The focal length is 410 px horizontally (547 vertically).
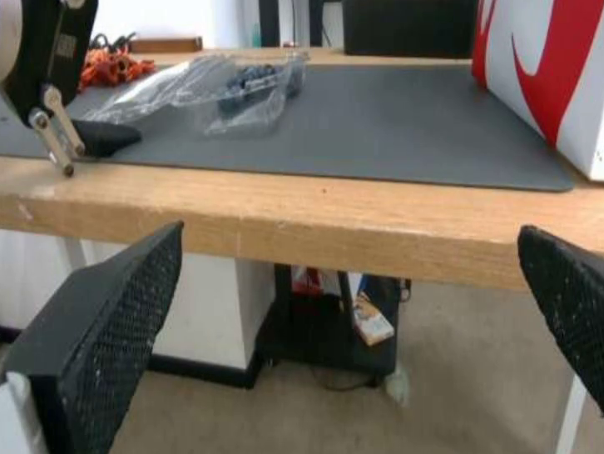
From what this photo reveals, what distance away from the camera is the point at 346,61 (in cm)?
68.0

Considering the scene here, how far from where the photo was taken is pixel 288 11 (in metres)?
1.170

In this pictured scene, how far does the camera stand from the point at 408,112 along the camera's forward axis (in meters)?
0.386

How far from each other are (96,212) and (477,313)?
1.395 meters

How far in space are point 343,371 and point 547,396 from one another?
58.7 centimetres

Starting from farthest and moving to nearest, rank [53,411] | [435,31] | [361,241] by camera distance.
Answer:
[435,31], [361,241], [53,411]

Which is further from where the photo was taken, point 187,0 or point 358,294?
point 358,294

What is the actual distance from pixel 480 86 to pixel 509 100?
11.1cm

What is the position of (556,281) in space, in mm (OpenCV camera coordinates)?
(65, 11, 100)

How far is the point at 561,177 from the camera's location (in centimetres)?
25.0

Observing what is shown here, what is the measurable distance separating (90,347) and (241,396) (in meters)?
1.186

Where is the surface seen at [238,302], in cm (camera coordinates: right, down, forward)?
(-17.5, 15.9, 113.2)

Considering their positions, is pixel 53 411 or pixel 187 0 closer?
pixel 53 411

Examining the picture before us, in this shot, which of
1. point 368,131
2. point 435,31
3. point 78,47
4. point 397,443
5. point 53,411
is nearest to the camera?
point 53,411

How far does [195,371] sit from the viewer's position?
4.113ft

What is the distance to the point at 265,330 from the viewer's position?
130.2 cm

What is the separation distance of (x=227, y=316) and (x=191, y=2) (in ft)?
2.051

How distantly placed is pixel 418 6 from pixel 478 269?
0.547 metres

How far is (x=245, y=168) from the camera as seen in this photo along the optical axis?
0.945 ft

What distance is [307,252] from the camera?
229 millimetres

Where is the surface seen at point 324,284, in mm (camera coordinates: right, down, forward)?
(80, 148, 1375)

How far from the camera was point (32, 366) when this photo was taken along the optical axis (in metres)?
0.067

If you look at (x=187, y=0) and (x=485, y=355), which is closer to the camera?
(x=187, y=0)
